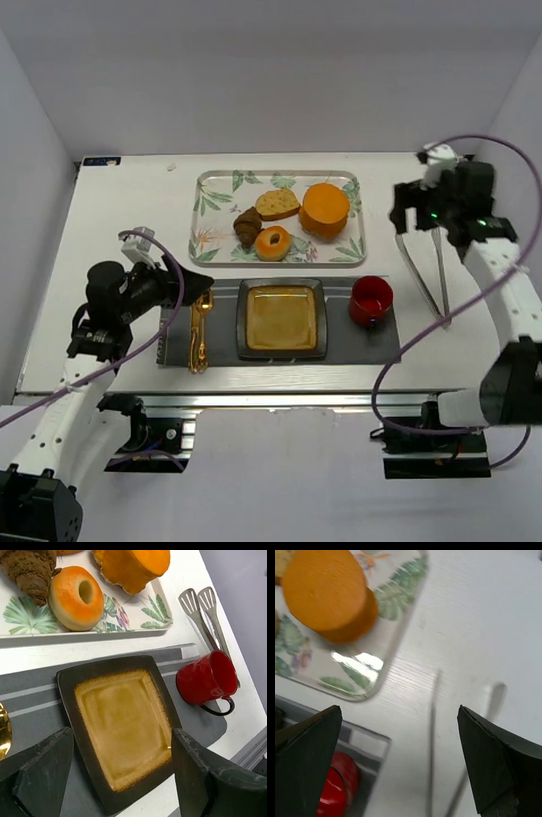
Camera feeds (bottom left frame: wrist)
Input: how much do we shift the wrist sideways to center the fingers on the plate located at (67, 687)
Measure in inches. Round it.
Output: left 3
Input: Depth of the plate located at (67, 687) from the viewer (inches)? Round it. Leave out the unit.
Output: 13
